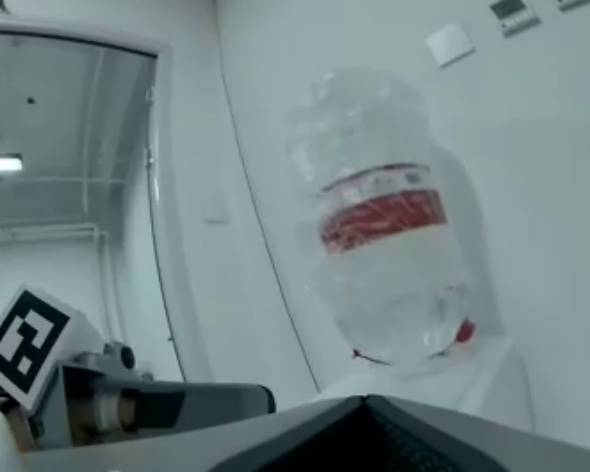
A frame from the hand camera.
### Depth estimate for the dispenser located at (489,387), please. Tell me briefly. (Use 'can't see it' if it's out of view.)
Approximately 10.0 inches.

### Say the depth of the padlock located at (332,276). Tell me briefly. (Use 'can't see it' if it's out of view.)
can't see it

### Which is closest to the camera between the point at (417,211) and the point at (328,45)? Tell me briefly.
That's the point at (417,211).

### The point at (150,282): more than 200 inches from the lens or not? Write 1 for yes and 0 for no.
0

